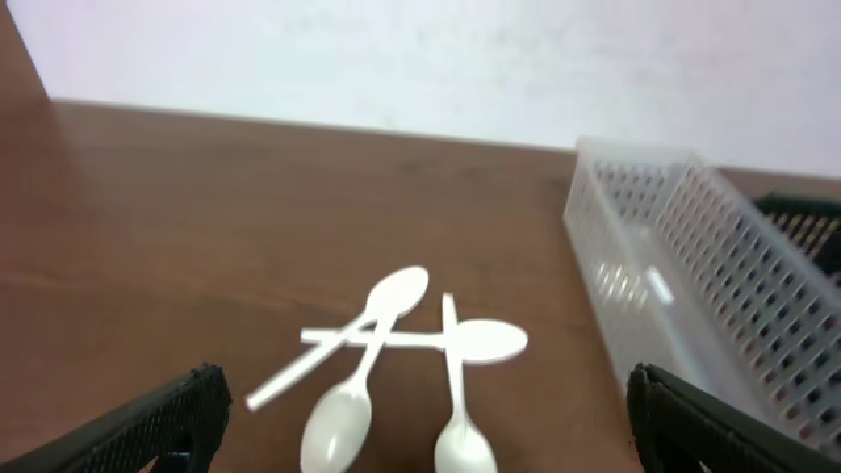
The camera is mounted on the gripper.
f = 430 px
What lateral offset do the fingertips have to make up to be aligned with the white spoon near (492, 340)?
Right 0.052 m
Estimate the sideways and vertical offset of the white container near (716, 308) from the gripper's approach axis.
Right 0.253 m, then down 0.143 m
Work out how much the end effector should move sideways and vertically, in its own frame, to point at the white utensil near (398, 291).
Left 0.019 m, then down 0.121 m
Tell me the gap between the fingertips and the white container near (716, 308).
0.370 m
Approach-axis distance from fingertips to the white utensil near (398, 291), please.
0.224 m
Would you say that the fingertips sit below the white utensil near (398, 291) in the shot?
Yes
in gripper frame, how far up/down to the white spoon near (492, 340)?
Down 0.138 m
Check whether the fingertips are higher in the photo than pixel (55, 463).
Yes
